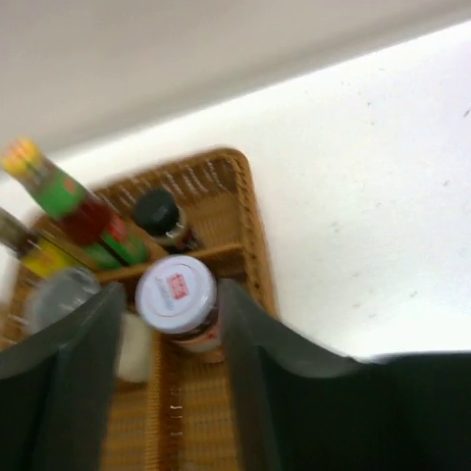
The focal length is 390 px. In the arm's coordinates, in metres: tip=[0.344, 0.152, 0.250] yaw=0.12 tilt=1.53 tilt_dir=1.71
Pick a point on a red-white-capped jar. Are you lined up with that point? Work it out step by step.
Red-white-capped jar: at (178, 294)
Where the gripper would land, going straight down: (301, 413)
Error right in the picture ~ -0.056 m
Error up in the picture ~ 0.068 m
Picture right, in the arm's axes = (cos(yaw), sin(yaw)) = (cos(0.12), sin(0.12)) = (0.993, 0.120)
Picture up, in the arm's axes = (-sin(yaw), cos(yaw)) = (-0.120, 0.993)
Move = error right * picture right + error up * picture up = -0.056 * (0.993, 0.120) + 0.068 * (-0.120, 0.993) = (-0.064, 0.061) m
Goal = tip + move = (0.344, 0.152) + (-0.064, 0.061) = (0.280, 0.213) m
Length of the move = sqrt((-0.064)**2 + 0.061**2) = 0.088 m
Lined up (within 0.02 m)? 0.088 >= 0.02, so no
